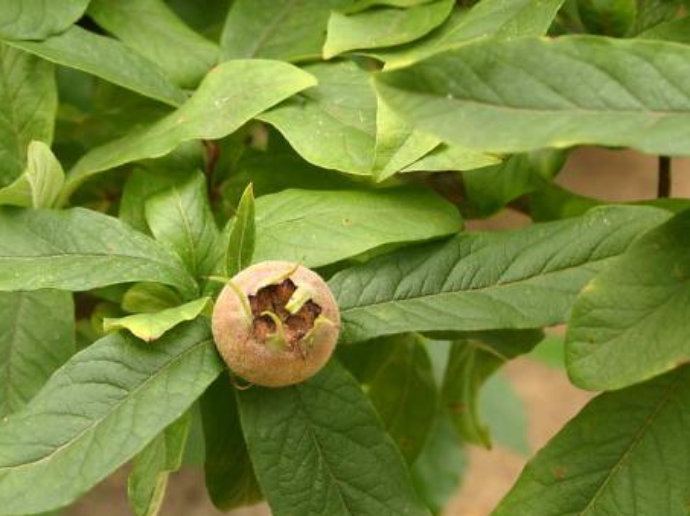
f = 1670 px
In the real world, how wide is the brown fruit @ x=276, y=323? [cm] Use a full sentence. The real width of the brown fruit @ x=276, y=323 is roughly 3.0 centimeters.
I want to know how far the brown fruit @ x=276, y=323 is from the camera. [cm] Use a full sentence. From the lens, the brown fruit @ x=276, y=323 is about 38.8 centimeters away.
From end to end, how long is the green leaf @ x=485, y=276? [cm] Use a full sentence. The longest measurement of the green leaf @ x=485, y=276 is around 8.3 centimeters.
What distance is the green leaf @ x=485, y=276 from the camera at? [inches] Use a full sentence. The camera sees the green leaf @ x=485, y=276 at a depth of 16.1 inches.
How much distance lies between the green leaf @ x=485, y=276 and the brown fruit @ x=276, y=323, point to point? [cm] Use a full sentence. Measured in 3D, the distance from the green leaf @ x=485, y=276 to the brown fruit @ x=276, y=323 is 5.8 centimeters.
